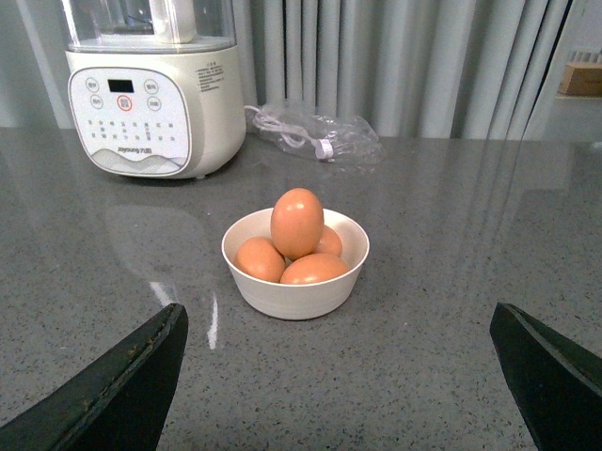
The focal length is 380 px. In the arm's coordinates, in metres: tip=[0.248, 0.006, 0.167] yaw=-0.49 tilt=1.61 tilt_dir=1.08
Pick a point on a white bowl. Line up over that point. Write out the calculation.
White bowl: pixel (296, 299)
Spot straight below the gripper: below the image
Gap right in the image ~ -0.013 m
Gap up in the image ~ 0.136 m
Image right, in the arm's axes = (cos(yaw), sin(yaw)) = (cos(-0.49), sin(-0.49)) = (0.882, -0.471)
Image up, in the arm's axes = (-sin(yaw), cos(yaw)) = (0.471, 0.882)
Move = gap right * image right + gap up * image up = -0.013 * (0.882, -0.471) + 0.136 * (0.471, 0.882) = (0.053, 0.126) m
New position = tip + move = (0.248, 0.006) + (0.053, 0.126) = (0.301, 0.132) m
Length of the move = sqrt(0.053**2 + 0.126**2) = 0.137 m
Lined up to begin with (within 0.02 m)? 0.137 >= 0.02, so no
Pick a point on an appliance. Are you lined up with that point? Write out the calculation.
Appliance: pixel (155, 103)
Spot straight below the gripper: below the image
Gap right in the image ~ -0.181 m
Gap up in the image ~ 0.378 m
Image right, in the arm's axes = (cos(yaw), sin(yaw)) = (cos(-0.49), sin(-0.49)) = (0.882, -0.471)
Image up, in the arm's axes = (-sin(yaw), cos(yaw)) = (0.471, 0.882)
Move = gap right * image right + gap up * image up = -0.181 * (0.882, -0.471) + 0.378 * (0.471, 0.882) = (0.018, 0.419) m
New position = tip + move = (0.248, 0.006) + (0.018, 0.419) = (0.266, 0.425) m
Length of the move = sqrt(0.018**2 + 0.419**2) = 0.419 m
Lined up (within 0.02 m)? 0.419 >= 0.02, so no
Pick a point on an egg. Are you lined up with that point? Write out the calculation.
Egg: pixel (298, 222)
Spot straight below the gripper: below the image
Gap right in the image ~ -0.011 m
Gap up in the image ~ 0.176 m
Image right, in the arm's axes = (cos(yaw), sin(yaw)) = (cos(-0.49), sin(-0.49)) = (0.882, -0.471)
Image up, in the arm's axes = (-sin(yaw), cos(yaw)) = (0.471, 0.882)
Move = gap right * image right + gap up * image up = -0.011 * (0.882, -0.471) + 0.176 * (0.471, 0.882) = (0.073, 0.160) m
New position = tip + move = (0.248, 0.006) + (0.073, 0.160) = (0.321, 0.166) m
Length of the move = sqrt(0.073**2 + 0.160**2) = 0.176 m
Lined up (within 0.02 m)? 0.176 >= 0.02, so no
